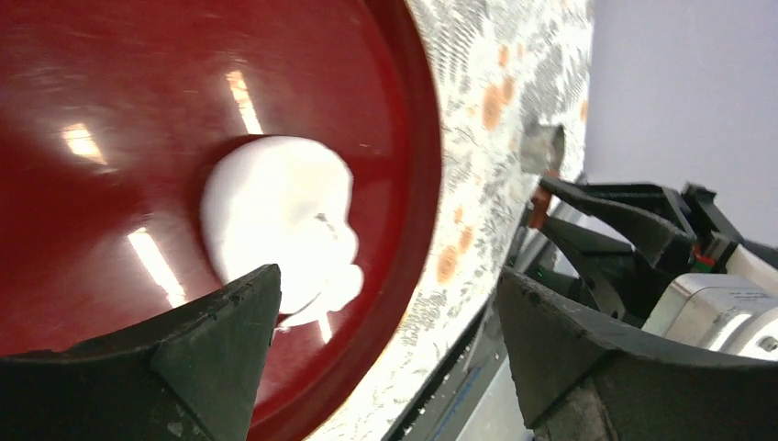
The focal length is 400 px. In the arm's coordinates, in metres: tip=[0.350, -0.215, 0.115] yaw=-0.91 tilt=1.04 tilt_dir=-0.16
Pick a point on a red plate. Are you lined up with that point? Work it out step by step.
Red plate: pixel (127, 109)
Where the gripper would land if it went straight down: (257, 235)
Offset right in the image ≈ -0.047 m
Offset up in the image ≈ 0.060 m
Image right, in the arm's axes = (cos(yaw), sin(yaw)) = (cos(-0.91), sin(-0.91)) = (0.614, -0.790)
Image up, in the arm's axes = (-sin(yaw), cos(yaw)) = (0.790, 0.614)
Move = offset right × image right + offset up × image up = -0.047 × (0.614, -0.790) + 0.060 × (0.790, 0.614) = (0.019, 0.074) m
Goal = tip + move = (0.350, -0.215) + (0.019, 0.074) = (0.369, -0.141) m
Distance to move = √(0.019² + 0.074²) = 0.076 m
Lined up (within 0.02 m)? 0.076 ≥ 0.02, so no
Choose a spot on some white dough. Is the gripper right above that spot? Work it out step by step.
White dough: pixel (276, 197)
Where the gripper would land if it went straight down: (257, 235)
Offset right in the image ≈ 0.013 m
Offset up in the image ≈ 0.018 m
Image right, in the arm's axes = (cos(yaw), sin(yaw)) = (cos(-0.91), sin(-0.91)) = (0.614, -0.790)
Image up, in the arm's axes = (-sin(yaw), cos(yaw)) = (0.790, 0.614)
Move = offset right × image right + offset up × image up = 0.013 × (0.614, -0.790) + 0.018 × (0.790, 0.614) = (0.022, 0.001) m
Goal = tip + move = (0.350, -0.215) + (0.022, 0.001) = (0.372, -0.214) m
Distance to move = √(0.022² + 0.001²) = 0.022 m
Lined up (within 0.02 m)? 0.022 ≥ 0.02, so no
